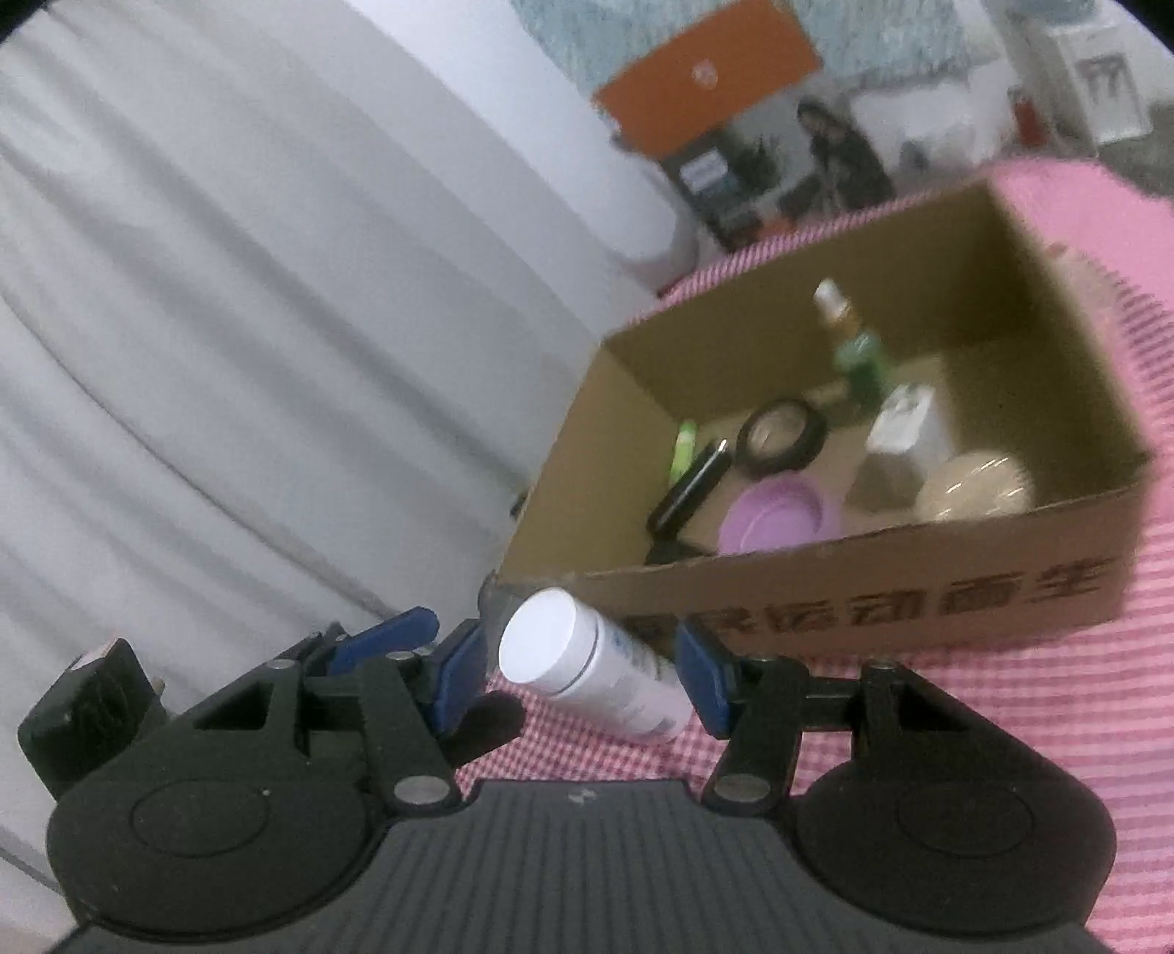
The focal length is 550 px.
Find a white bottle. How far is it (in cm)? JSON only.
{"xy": [569, 654], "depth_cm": 23.5}
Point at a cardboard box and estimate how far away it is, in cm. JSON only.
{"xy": [972, 312], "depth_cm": 26.4}
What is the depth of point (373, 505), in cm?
116.1
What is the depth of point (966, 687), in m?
0.190
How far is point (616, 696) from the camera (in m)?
0.250
